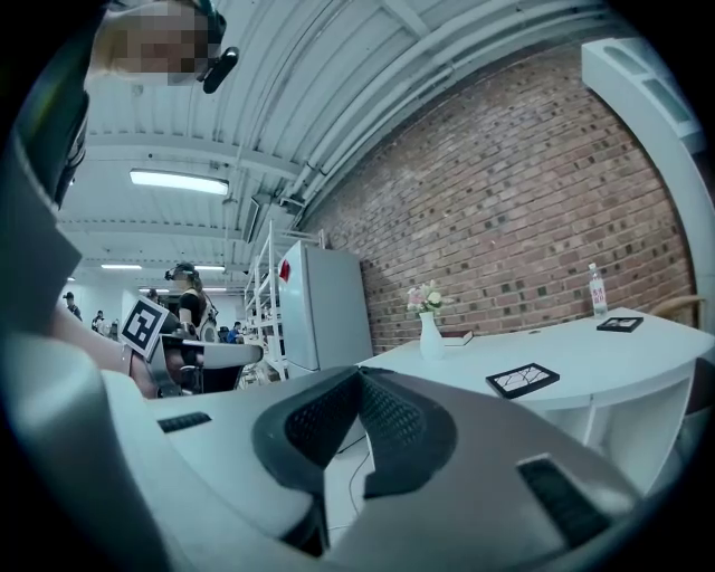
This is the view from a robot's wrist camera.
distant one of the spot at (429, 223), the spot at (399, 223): the spot at (399, 223)
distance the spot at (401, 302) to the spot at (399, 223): 595mm
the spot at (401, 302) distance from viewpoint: 1204mm
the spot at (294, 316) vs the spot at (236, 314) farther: the spot at (236, 314)
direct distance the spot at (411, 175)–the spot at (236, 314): 4820mm
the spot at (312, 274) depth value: 1126mm
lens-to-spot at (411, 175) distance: 1137mm
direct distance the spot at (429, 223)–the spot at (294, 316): 1135mm
